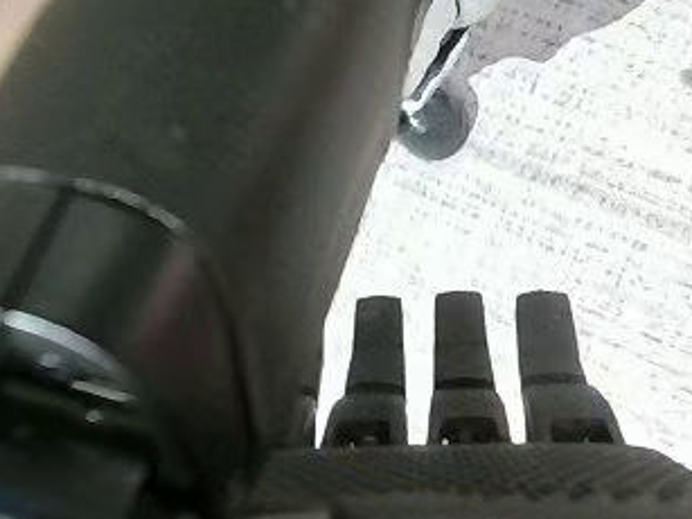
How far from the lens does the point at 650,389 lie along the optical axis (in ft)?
1.91

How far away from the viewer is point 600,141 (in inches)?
23.53

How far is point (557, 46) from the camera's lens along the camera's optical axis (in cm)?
60.7

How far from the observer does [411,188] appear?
24.85 inches

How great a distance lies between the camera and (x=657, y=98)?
1.933 ft

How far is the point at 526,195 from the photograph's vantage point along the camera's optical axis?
609 millimetres

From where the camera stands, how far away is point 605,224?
0.59 metres

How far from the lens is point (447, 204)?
0.62 m

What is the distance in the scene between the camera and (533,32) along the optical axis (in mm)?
612

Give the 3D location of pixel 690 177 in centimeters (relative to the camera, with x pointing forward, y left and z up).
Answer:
(58.2, -29.5, 7.0)
